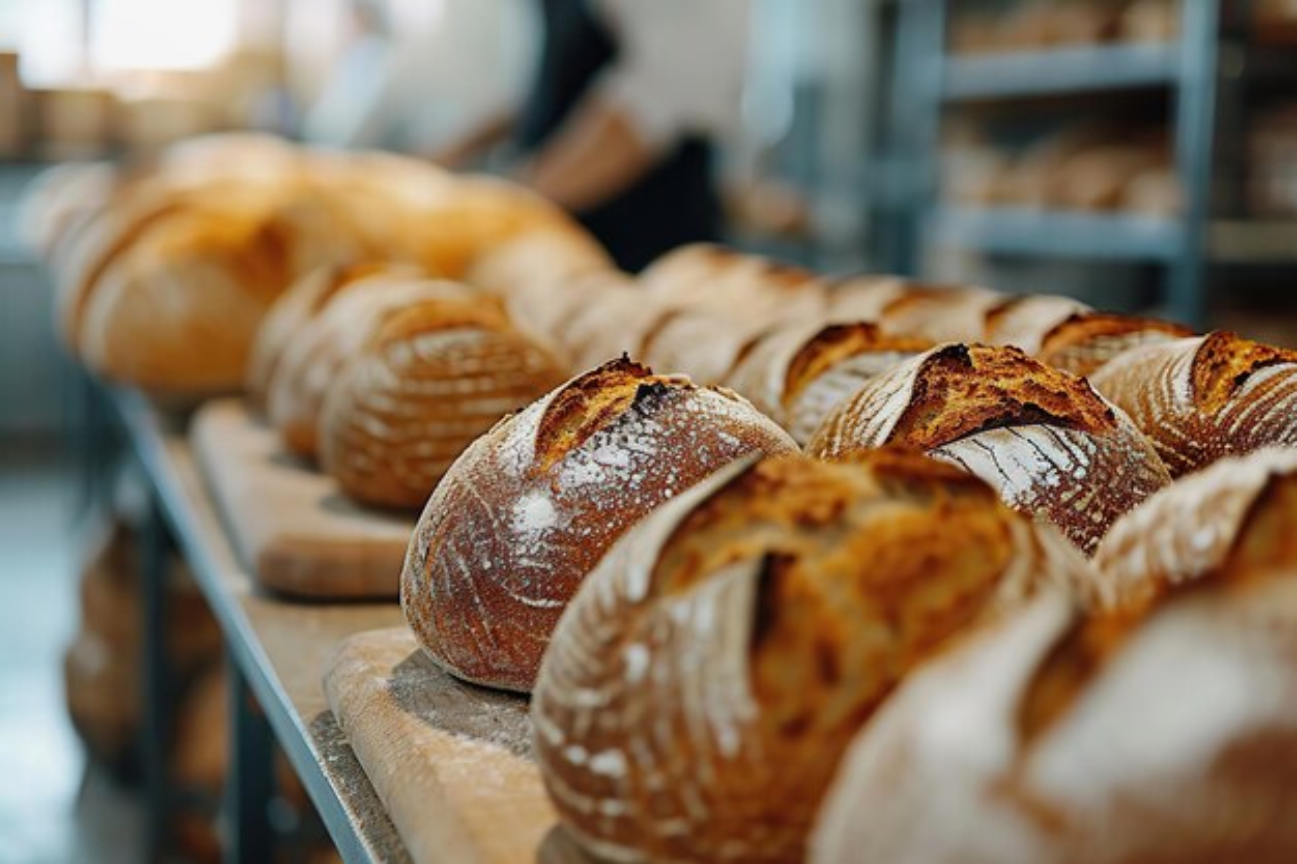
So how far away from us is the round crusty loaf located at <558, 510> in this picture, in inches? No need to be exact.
58 inches
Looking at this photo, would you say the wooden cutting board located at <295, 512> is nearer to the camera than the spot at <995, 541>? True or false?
false
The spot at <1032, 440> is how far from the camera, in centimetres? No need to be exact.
140 centimetres
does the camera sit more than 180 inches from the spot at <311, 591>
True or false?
false
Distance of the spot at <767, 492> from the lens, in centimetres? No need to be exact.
126 centimetres
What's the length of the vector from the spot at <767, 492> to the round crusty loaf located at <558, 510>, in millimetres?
227 millimetres
